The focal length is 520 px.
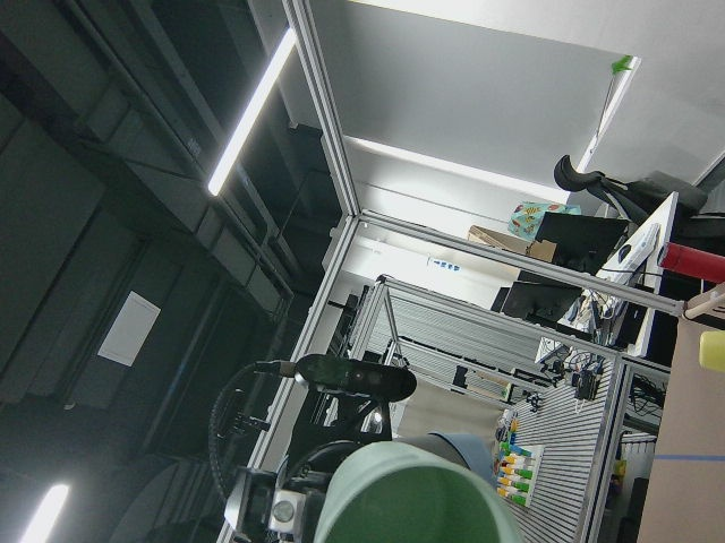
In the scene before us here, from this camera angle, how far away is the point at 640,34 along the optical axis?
2.914 meters

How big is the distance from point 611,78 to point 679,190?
1343 mm

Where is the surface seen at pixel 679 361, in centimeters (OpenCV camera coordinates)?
(78.6, 22.8, 129.5)

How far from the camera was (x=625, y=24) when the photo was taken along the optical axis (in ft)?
9.460

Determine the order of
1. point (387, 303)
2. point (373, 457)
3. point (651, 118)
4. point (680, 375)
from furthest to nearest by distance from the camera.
point (651, 118), point (387, 303), point (680, 375), point (373, 457)

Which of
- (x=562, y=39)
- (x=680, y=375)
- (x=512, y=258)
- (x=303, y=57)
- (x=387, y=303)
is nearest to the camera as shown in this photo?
(x=303, y=57)

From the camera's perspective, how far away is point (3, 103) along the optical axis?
2435mm

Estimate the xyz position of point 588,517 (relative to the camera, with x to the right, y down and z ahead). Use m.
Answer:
(0.756, 0.832, 1.745)

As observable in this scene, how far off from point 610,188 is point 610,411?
4.074 ft

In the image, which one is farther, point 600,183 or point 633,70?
point 633,70

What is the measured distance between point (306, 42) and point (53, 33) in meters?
2.107

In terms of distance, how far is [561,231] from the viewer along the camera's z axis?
2.178 meters

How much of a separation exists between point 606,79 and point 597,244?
6.069 feet

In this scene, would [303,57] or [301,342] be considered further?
[301,342]

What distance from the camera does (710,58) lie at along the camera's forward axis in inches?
114.34

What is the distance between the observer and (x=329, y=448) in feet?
1.118

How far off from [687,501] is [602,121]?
3.307m

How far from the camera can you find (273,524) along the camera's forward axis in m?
0.230

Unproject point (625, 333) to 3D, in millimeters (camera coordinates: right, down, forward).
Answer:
(1011, 244, 2007)

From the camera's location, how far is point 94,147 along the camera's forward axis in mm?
2865

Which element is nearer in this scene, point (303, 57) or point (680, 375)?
point (303, 57)

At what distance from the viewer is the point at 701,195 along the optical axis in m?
2.443

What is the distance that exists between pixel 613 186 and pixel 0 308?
10.408ft
